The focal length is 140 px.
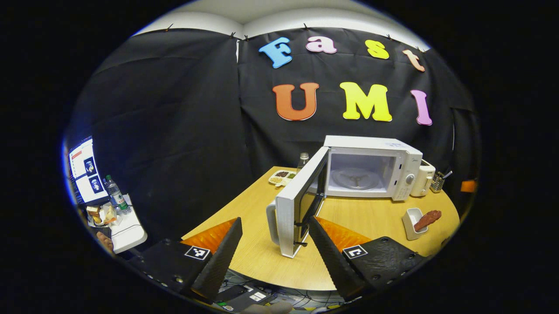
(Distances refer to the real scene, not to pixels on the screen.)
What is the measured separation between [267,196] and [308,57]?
1002mm

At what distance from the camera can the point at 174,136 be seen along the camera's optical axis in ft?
1.890

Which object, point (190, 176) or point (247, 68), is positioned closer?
point (190, 176)

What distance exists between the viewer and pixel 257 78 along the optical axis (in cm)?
82.0

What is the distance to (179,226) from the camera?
24.33 inches

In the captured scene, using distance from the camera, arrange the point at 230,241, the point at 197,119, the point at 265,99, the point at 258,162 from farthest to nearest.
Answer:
the point at 258,162 → the point at 265,99 → the point at 197,119 → the point at 230,241

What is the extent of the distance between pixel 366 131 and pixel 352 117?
13.5 cm

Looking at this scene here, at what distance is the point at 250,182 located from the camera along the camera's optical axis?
1015 mm

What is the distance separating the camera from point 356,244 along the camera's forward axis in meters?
0.076

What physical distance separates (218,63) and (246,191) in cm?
91.6

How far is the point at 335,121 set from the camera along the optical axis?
0.778 metres

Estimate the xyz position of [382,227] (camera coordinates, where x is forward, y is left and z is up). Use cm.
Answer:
(30.0, -33.2, -24.8)

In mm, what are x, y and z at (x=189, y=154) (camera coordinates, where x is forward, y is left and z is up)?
(662, 494, 29)

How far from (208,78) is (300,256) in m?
1.037

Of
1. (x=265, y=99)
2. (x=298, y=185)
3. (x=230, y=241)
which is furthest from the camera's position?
(x=265, y=99)

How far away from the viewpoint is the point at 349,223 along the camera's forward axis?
366 mm

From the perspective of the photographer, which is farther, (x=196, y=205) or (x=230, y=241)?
(x=196, y=205)

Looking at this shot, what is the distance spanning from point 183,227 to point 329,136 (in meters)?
1.085

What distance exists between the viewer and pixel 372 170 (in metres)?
0.607

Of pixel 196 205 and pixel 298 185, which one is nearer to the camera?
pixel 298 185

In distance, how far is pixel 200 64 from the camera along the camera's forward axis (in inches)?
21.99

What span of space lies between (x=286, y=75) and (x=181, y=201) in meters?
1.117

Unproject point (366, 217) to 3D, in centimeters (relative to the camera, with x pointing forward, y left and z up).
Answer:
(37.0, -29.9, -22.7)
